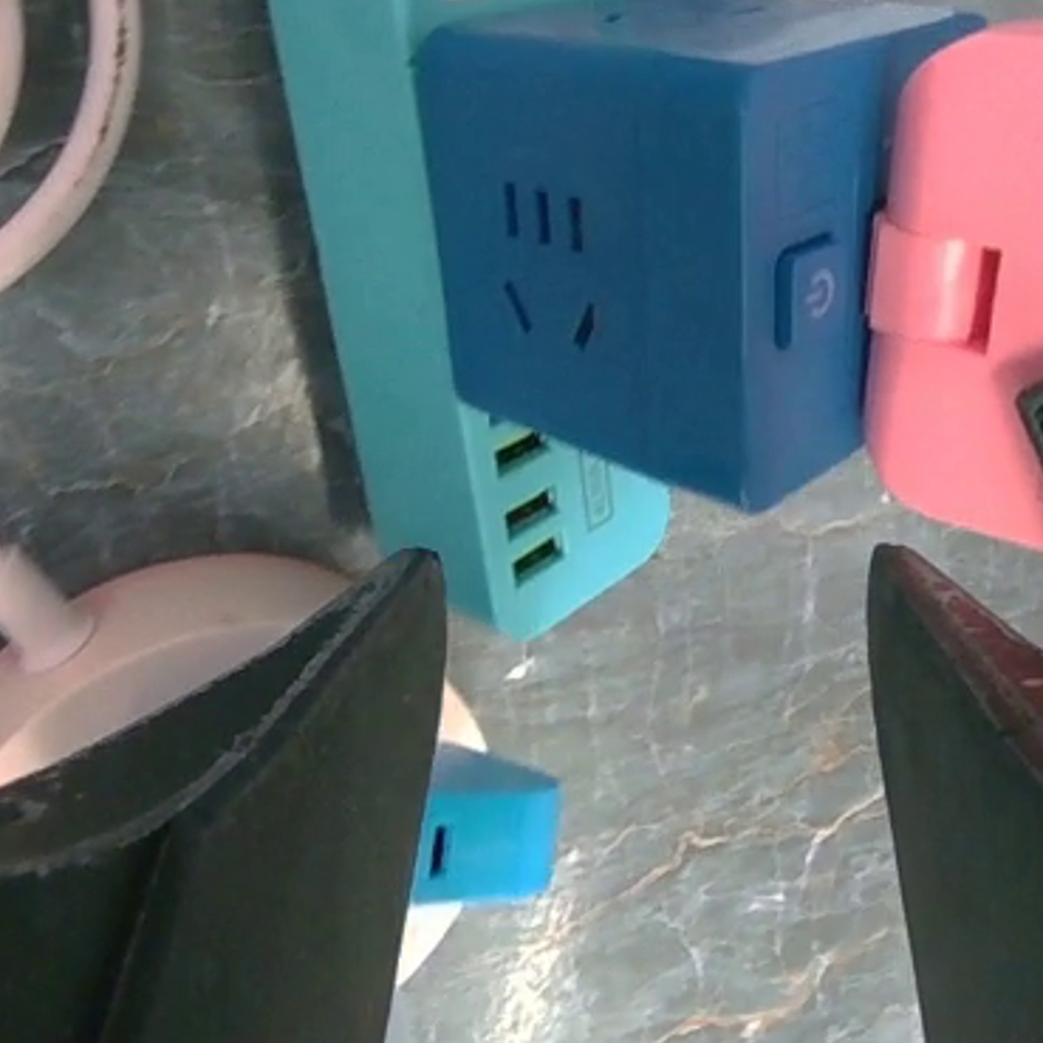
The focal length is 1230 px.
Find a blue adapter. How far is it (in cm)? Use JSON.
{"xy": [660, 125], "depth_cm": 14.6}
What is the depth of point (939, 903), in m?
0.107
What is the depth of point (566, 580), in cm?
21.7
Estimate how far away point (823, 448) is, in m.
0.168
